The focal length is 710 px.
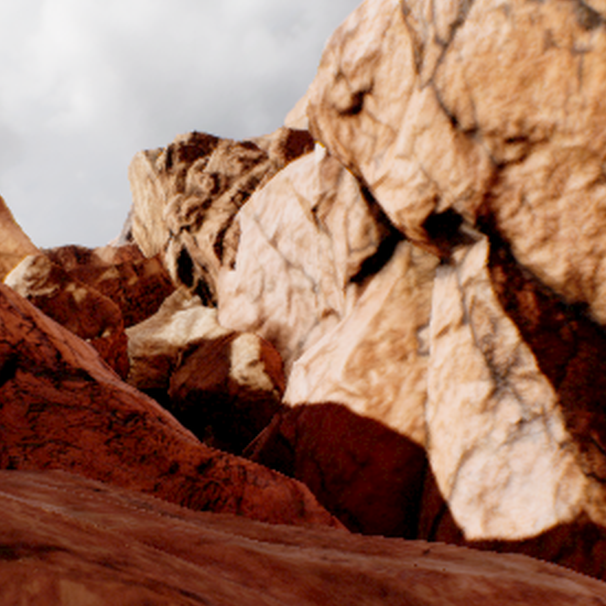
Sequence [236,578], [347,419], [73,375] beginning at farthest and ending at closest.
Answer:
[347,419], [73,375], [236,578]

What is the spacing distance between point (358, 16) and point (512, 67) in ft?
21.5

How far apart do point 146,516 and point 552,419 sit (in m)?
13.8

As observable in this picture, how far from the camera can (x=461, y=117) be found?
1937 cm

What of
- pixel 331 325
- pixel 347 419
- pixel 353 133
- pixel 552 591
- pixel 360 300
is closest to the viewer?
pixel 552 591

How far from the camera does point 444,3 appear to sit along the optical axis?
63.8 feet

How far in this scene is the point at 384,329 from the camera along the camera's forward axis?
2386 centimetres

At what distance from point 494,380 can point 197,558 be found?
1469 cm

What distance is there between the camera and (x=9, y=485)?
4967 millimetres

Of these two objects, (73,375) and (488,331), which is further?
(73,375)

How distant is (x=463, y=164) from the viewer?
19.6 metres

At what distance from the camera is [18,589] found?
6.18 feet

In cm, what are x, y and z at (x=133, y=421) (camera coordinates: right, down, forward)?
(-441, 308, 1747)

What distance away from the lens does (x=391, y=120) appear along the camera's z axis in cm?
2244

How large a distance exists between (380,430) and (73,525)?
1959cm

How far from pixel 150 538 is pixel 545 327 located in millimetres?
15446

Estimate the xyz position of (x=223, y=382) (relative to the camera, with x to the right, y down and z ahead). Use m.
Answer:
(-4.94, 4.80, 41.57)

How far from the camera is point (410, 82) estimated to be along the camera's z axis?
21.4 m

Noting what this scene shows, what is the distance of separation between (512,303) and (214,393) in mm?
25927

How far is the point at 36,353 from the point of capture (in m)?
20.2

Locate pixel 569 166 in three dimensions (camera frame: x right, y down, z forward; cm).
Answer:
(580, -302, 1812)

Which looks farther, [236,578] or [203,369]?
[203,369]

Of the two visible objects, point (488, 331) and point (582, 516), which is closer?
point (582, 516)
